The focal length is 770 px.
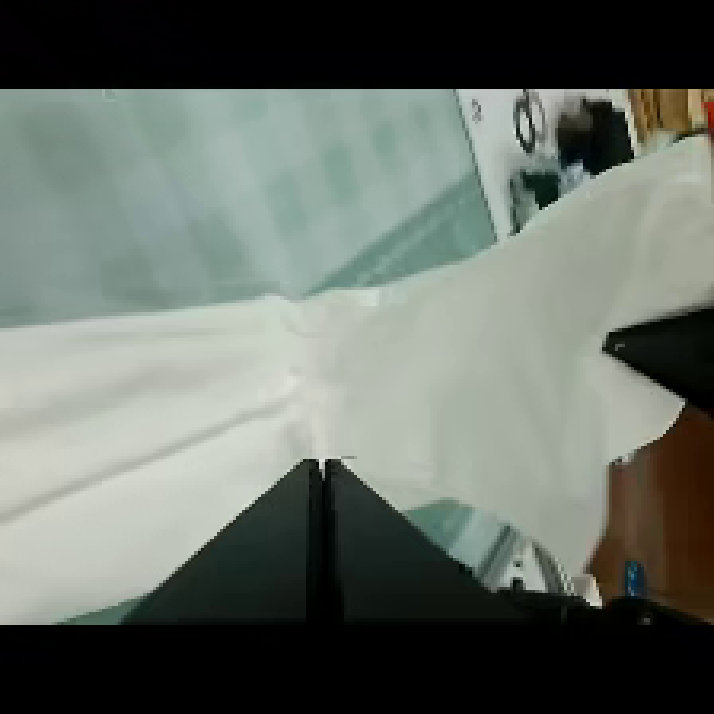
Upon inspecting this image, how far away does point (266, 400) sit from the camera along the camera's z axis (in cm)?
47.9

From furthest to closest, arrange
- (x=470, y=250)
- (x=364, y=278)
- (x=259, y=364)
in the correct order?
1. (x=470, y=250)
2. (x=364, y=278)
3. (x=259, y=364)

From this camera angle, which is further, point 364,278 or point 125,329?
point 364,278

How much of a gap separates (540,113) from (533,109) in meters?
0.020

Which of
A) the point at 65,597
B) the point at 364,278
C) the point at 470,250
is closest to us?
the point at 65,597

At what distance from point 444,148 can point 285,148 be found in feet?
0.795

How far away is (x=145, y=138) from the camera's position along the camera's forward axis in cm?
42.2

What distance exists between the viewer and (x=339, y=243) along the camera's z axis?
1.871 feet

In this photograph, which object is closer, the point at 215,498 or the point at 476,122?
the point at 215,498

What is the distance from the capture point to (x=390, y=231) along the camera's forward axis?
24.77 inches

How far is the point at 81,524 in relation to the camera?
0.373 meters

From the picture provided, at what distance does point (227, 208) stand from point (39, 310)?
0.149 metres

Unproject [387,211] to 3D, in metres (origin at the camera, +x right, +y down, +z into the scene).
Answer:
(0.045, -0.129, 0.627)

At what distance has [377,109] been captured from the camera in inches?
24.46

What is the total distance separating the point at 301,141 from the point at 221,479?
245 mm

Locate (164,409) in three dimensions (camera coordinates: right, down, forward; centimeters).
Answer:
(-9.2, 2.2, 41.8)

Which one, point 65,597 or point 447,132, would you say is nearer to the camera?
point 65,597

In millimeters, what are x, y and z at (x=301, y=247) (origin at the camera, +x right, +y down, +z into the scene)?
(-22, -85, 532)

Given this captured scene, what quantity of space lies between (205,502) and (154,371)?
8.1 centimetres

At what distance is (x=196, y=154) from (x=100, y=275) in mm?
106

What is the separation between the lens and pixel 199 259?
45.2 cm

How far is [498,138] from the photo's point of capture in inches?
31.99

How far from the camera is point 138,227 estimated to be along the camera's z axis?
16.38 inches
